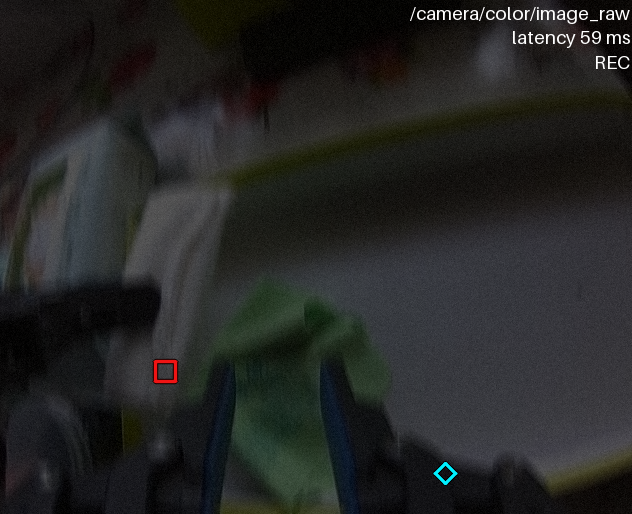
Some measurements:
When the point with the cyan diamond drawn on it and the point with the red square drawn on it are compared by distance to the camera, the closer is the point with the cyan diamond drawn on it.
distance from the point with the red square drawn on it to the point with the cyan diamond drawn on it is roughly 108 mm
